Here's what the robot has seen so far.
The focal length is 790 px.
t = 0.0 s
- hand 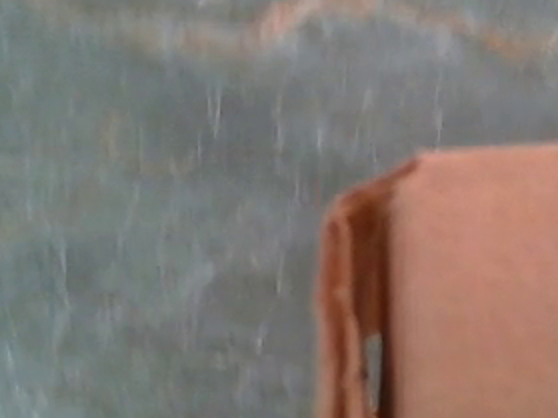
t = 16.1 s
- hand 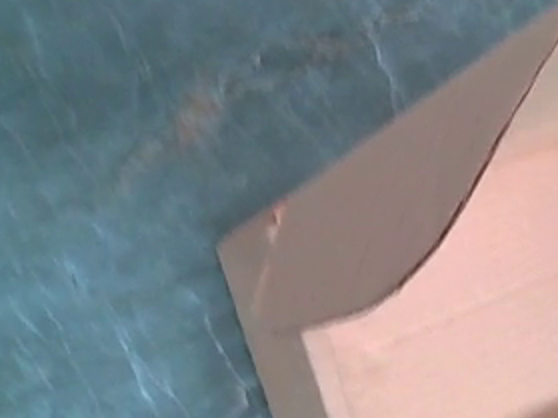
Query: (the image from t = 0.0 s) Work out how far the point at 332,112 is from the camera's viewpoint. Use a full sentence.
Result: The estimated depth of the point at 332,112 from the camera is 192 mm.
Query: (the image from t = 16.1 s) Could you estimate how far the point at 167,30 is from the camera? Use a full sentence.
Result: The distance from the camera to the point at 167,30 is 213 mm.
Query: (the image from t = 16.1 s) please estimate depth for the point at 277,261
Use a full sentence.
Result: The camera is separated from the point at 277,261 by 170 mm.
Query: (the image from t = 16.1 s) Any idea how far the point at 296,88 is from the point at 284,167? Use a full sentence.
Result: The point at 284,167 lies at a distance from the point at 296,88 of about 23 mm.
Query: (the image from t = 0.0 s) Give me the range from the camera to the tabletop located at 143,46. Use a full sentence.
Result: From where the picture was taken, the tabletop located at 143,46 is about 182 mm away.
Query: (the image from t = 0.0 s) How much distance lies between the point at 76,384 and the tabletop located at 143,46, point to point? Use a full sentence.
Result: The actual distance between the point at 76,384 and the tabletop located at 143,46 is close to 75 mm.
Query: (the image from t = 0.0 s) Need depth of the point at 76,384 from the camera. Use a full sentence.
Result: The distance from the camera to the point at 76,384 comes out to 171 mm.
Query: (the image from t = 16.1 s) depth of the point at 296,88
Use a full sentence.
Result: The range from the camera to the point at 296,88 is 226 mm.
